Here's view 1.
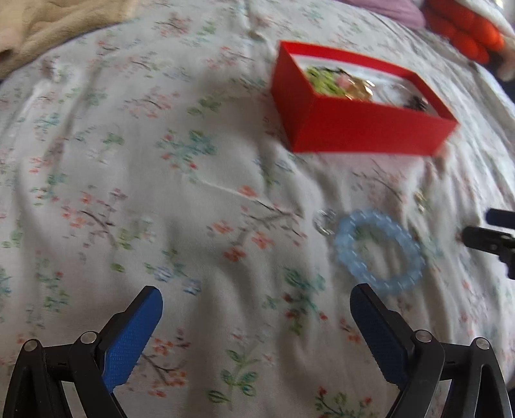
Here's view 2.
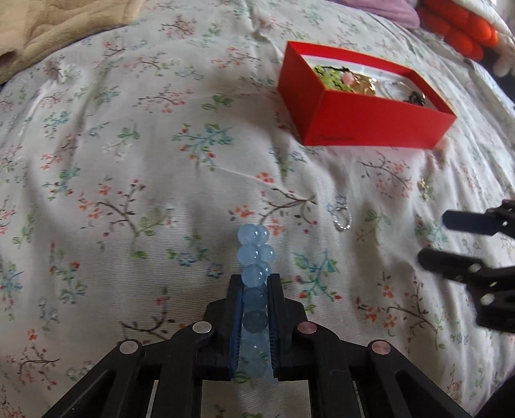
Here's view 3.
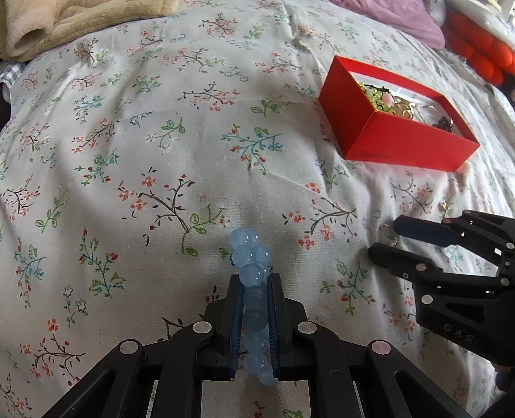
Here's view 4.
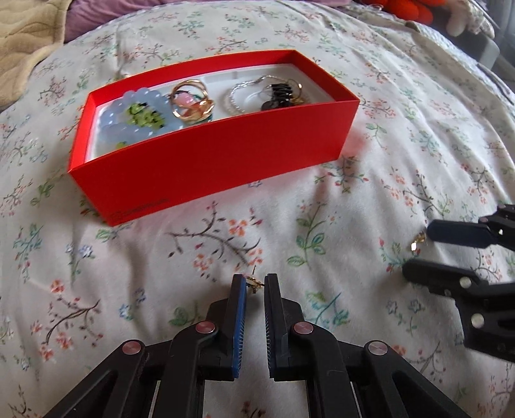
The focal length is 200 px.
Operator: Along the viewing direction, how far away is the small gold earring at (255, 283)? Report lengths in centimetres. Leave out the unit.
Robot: 12.3
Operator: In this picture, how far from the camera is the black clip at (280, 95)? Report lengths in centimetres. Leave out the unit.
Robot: 13.7
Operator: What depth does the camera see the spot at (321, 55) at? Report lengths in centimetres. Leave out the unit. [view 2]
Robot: 19.1
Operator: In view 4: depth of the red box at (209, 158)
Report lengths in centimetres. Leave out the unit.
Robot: 12.5
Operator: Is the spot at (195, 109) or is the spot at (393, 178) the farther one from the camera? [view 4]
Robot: spot at (393, 178)
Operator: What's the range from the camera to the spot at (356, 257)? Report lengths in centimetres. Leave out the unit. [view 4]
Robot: 13.4
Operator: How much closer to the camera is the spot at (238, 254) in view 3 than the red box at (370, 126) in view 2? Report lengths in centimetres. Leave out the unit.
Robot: 5.6
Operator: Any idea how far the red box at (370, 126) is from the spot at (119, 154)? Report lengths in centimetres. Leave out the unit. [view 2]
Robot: 20.8
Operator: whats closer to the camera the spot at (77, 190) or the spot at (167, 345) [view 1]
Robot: spot at (167, 345)
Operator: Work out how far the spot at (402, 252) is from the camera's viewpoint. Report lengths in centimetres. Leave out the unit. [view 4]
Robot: 13.5
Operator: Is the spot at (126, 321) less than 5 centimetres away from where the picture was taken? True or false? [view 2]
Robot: False
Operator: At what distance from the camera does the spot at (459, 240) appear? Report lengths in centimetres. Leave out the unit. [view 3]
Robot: 12.6
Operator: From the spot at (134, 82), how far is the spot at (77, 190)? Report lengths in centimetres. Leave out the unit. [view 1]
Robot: 13.4
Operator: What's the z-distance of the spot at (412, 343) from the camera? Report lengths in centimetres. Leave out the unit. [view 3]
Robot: 12.4
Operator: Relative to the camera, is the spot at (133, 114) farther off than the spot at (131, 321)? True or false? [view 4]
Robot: True
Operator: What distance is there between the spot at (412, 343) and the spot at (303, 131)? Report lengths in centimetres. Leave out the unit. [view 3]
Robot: 19.1
